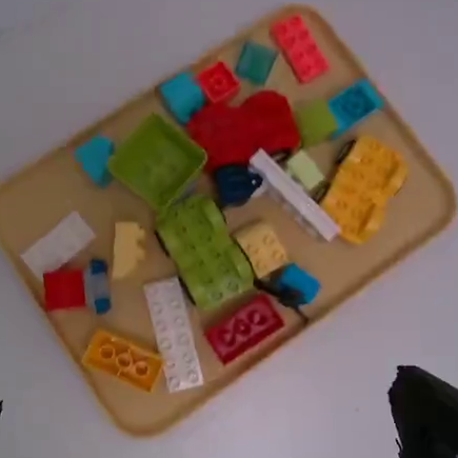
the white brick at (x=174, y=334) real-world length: 10 cm.
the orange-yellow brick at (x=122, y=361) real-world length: 7 cm.
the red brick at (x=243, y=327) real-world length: 6 cm.
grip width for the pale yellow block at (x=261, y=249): 3 cm.
